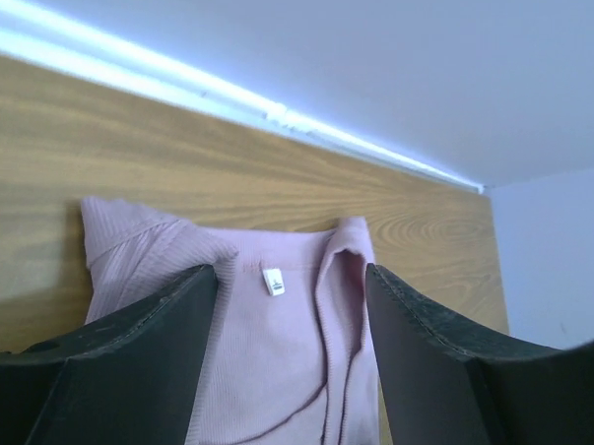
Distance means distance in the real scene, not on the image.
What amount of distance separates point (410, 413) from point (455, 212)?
0.458 metres

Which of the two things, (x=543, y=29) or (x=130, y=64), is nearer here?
(x=130, y=64)

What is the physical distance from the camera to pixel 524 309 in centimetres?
65.5

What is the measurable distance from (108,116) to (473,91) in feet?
0.733

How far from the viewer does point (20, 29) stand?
14.0 centimetres

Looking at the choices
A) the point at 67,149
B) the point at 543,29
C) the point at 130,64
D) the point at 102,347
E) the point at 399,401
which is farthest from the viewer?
the point at 543,29

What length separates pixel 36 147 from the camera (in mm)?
139

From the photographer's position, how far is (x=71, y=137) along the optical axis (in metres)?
0.148

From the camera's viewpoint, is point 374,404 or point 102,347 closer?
point 102,347

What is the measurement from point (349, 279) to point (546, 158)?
15.38 inches

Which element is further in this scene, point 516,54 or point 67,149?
point 516,54

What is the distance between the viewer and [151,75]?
179 mm

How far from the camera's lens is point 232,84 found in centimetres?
21.7

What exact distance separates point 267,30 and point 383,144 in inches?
8.18

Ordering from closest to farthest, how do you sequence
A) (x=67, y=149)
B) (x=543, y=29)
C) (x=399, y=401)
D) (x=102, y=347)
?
(x=102, y=347)
(x=399, y=401)
(x=67, y=149)
(x=543, y=29)

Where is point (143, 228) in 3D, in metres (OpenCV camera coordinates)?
(-0.059, 0.003, 0.149)

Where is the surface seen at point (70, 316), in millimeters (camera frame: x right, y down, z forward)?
(-81, 34, 138)

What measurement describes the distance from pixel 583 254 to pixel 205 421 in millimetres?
664

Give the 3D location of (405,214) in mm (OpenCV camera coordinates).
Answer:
(107, -8, 377)

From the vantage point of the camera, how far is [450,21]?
177 mm

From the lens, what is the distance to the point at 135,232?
0.482 ft

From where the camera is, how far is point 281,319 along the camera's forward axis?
0.218m

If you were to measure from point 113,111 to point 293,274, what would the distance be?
129 mm
